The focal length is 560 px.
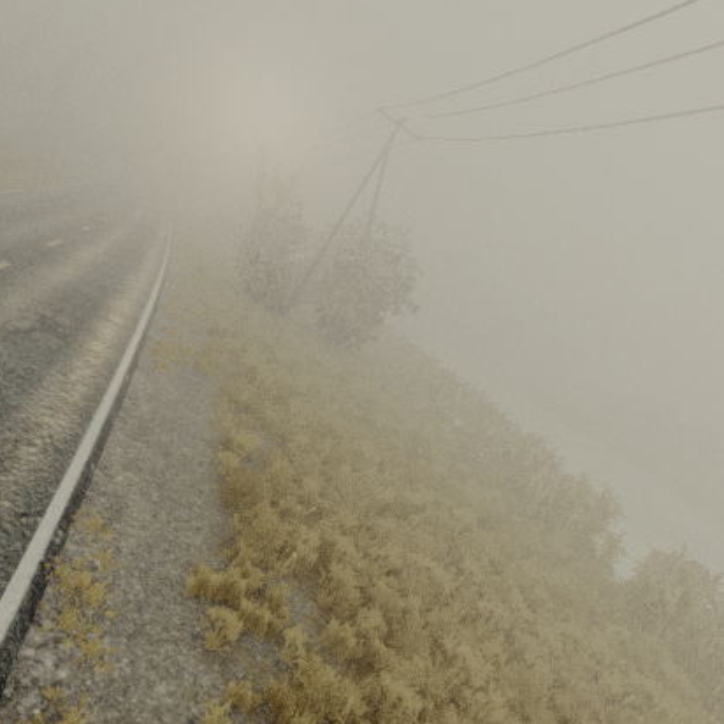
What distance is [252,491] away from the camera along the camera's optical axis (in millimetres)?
9142

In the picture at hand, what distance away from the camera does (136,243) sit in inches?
1043

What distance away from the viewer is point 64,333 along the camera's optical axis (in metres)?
11.3

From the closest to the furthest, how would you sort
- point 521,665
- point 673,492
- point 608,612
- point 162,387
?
point 521,665, point 162,387, point 608,612, point 673,492

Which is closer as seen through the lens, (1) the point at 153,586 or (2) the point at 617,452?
(1) the point at 153,586

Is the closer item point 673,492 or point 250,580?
point 250,580

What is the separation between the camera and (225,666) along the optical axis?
610cm

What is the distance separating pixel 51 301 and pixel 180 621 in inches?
363

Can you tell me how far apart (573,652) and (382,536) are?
3744 mm

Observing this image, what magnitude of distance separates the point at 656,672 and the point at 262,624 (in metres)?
9.11

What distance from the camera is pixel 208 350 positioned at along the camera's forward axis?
1539 centimetres

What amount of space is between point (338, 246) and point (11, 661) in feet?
108

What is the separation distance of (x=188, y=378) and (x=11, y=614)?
8.72m

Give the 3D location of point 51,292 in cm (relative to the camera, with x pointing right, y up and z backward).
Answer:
(-763, 172, -1310)

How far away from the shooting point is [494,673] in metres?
8.53

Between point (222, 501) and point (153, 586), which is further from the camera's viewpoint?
point (222, 501)

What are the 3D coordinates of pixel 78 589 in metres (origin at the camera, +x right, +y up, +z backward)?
(-2.91, -2.29, -5.78)

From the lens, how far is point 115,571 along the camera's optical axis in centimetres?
640

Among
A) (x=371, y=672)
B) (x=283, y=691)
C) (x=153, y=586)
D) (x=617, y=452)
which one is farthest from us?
(x=617, y=452)

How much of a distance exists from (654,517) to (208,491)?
30.1 meters
